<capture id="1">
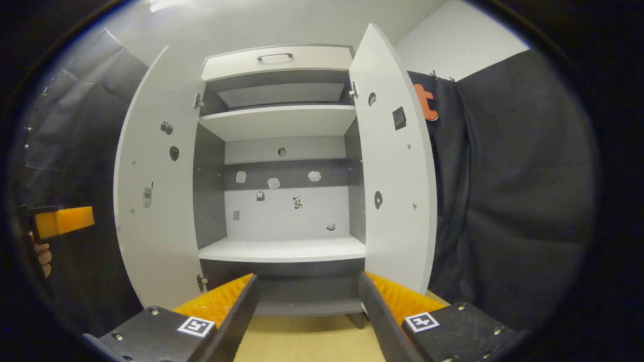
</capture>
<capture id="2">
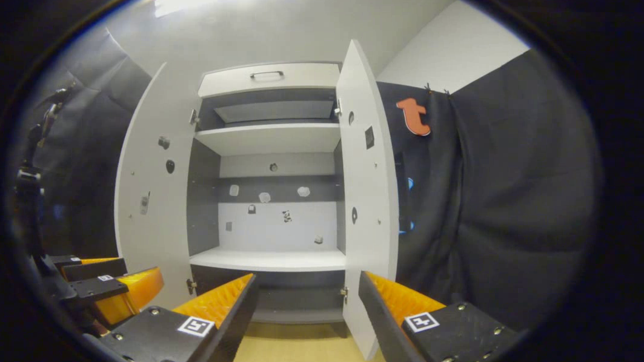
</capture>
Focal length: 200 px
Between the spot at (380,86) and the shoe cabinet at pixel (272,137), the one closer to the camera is the shoe cabinet at pixel (272,137).
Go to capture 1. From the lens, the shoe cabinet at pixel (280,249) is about 53.0 cm away.
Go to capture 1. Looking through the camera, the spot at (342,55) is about 49.9 cm away.
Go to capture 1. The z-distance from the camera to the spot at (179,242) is 36.9 cm.
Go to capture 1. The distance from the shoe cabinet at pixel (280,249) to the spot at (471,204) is 105.3 cm.
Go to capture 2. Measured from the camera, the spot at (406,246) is 89.3 cm away.
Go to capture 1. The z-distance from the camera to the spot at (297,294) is 56.8 cm.
